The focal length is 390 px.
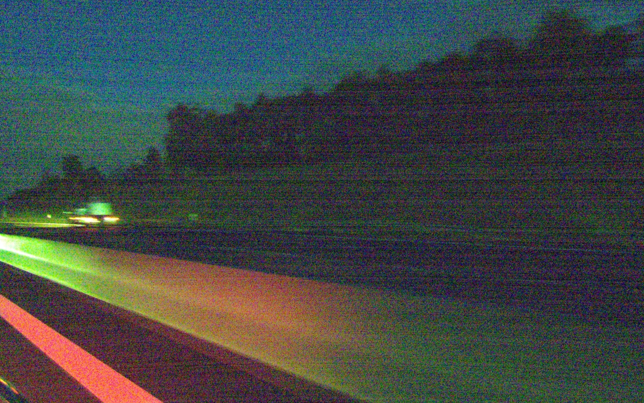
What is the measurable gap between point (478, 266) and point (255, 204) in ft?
110

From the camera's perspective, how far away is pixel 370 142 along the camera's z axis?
59477mm

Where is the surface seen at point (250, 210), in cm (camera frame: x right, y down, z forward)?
(-764, 91, 4137)

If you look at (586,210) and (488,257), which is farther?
(586,210)

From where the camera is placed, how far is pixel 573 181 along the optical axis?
23.4 meters

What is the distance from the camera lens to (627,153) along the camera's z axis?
2399 centimetres

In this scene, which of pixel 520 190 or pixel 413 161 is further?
pixel 413 161

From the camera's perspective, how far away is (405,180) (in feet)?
103

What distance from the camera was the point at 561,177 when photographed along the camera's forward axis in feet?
79.2

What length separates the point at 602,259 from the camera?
11.6 metres

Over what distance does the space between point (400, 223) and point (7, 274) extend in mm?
21616

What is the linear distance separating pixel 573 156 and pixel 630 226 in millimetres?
8955

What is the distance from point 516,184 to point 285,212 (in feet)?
65.0

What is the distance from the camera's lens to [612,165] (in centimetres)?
2324

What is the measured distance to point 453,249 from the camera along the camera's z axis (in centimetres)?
1491

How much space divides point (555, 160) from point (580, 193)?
4979 millimetres

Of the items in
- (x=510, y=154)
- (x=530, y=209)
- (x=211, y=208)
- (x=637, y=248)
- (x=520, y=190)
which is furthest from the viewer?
(x=211, y=208)

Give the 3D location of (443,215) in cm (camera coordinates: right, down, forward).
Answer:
(793, 89, 2533)

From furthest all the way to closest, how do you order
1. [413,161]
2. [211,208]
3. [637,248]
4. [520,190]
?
1. [211,208]
2. [413,161]
3. [520,190]
4. [637,248]

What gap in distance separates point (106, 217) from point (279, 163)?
91.5 ft

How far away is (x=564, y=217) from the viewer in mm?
20619

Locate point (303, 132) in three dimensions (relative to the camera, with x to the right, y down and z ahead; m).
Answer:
(-3.51, -12.89, 74.76)

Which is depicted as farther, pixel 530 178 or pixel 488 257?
pixel 530 178
